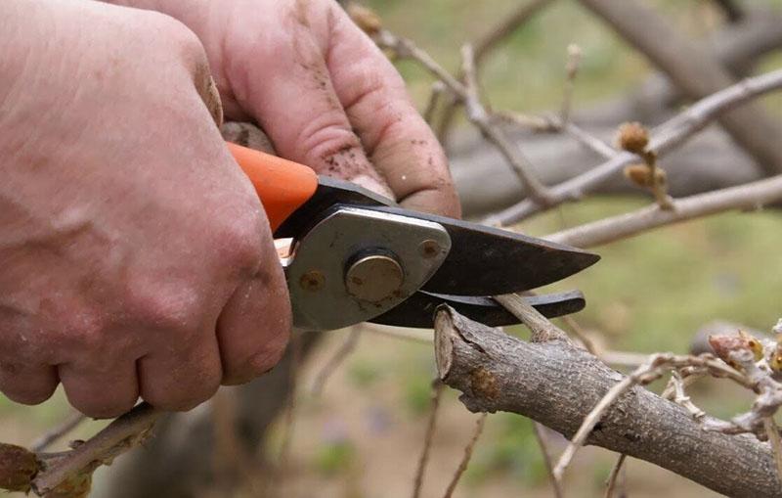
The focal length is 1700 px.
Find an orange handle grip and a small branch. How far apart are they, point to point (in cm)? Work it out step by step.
Orange handle grip: pixel (276, 182), depth ≈ 47.3 cm
Small branch: pixel (470, 104), depth ≈ 63.8 cm
Gap in the image plane ≈ 7.2 cm
Depth gap = 63.8 - 47.3 = 16.5 cm
Total distance = √(gap in the image plane² + depth gap²) = √(7.2² + 16.5²) = 18.0 cm
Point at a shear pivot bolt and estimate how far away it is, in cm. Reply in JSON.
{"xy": [374, 278], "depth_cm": 47.9}
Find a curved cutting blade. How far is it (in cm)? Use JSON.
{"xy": [468, 248], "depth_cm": 47.9}
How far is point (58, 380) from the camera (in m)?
0.47
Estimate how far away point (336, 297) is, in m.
0.49
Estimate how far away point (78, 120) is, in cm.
42.2
